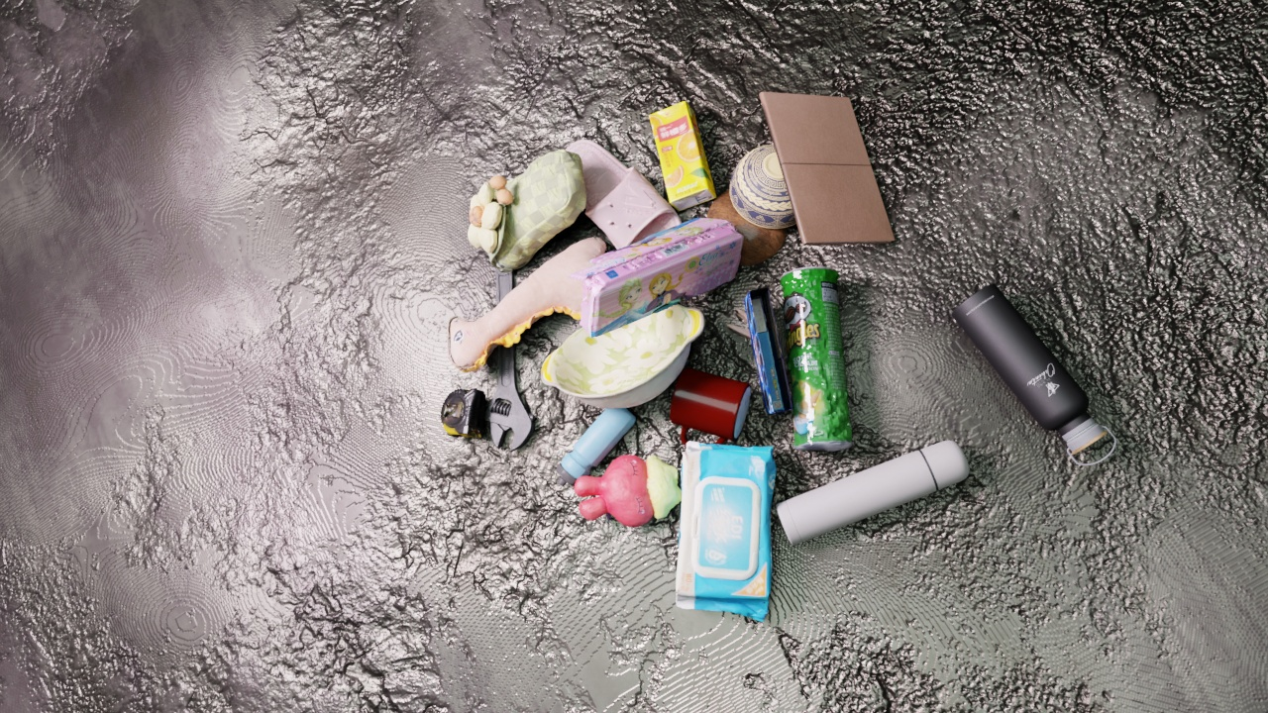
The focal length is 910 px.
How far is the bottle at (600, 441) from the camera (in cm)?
117.5
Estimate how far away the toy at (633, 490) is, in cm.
114.4
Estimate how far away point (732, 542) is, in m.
1.065
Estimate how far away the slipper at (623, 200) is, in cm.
122.7
